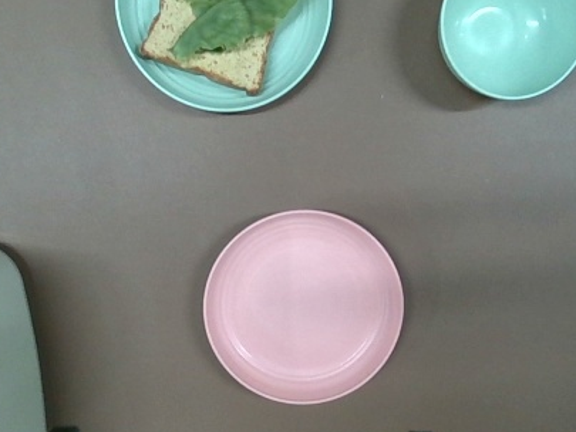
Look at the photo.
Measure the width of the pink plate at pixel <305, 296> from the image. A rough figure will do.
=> 20 cm
